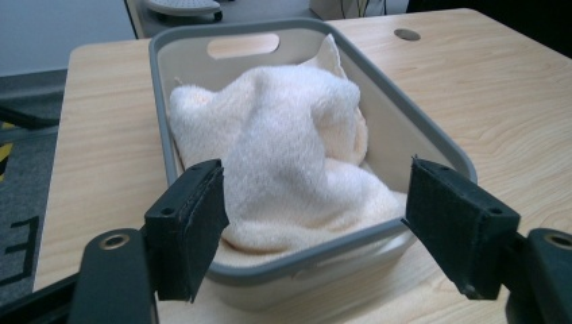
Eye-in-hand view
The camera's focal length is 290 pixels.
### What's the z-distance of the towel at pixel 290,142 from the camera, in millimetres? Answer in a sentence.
The distance between the lens and the towel at pixel 290,142 is 158 mm.

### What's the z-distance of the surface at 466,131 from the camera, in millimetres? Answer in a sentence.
The distance between the lens and the surface at 466,131 is 358 mm.

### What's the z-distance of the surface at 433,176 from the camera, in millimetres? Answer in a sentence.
The distance between the lens and the surface at 433,176 is 87 mm.

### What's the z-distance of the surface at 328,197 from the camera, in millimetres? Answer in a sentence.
The distance between the lens and the surface at 328,197 is 166 mm.

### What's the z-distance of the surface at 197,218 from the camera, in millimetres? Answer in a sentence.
The distance between the lens and the surface at 197,218 is 76 mm.

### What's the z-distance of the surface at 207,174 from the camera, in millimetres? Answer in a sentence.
The distance between the lens and the surface at 207,174 is 89 mm.

